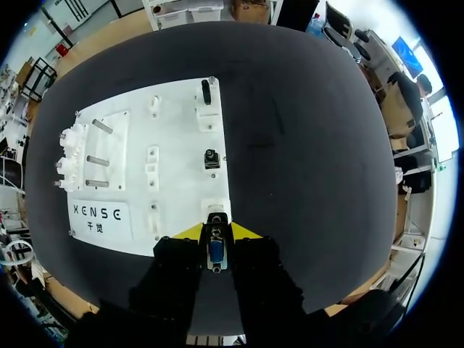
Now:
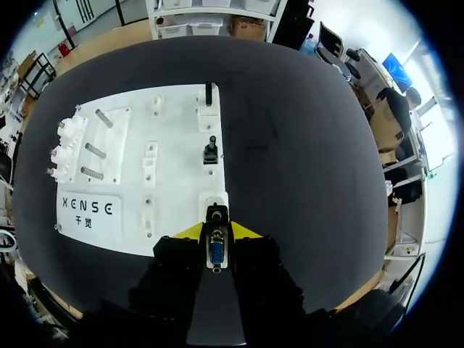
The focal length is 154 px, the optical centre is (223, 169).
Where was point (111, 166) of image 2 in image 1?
[115, 173]
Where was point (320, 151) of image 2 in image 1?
[330, 146]
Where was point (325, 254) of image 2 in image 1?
[329, 252]
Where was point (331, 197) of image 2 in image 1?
[339, 195]
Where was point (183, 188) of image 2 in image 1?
[187, 192]
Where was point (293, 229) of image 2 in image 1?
[298, 229]
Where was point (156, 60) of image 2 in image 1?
[153, 55]
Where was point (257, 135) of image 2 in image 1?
[262, 131]
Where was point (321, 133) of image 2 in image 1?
[331, 126]
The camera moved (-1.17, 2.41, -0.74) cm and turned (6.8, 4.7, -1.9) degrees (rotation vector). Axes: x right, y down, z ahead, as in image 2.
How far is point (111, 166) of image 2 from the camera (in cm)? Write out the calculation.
Same point in image 1: (115, 173)
Lens distortion: too large to triangulate
Estimated depth: about 16.8 cm
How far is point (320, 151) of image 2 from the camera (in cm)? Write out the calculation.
Same point in image 1: (330, 146)
Lens distortion: too large to triangulate
Estimated depth: about 22.8 cm
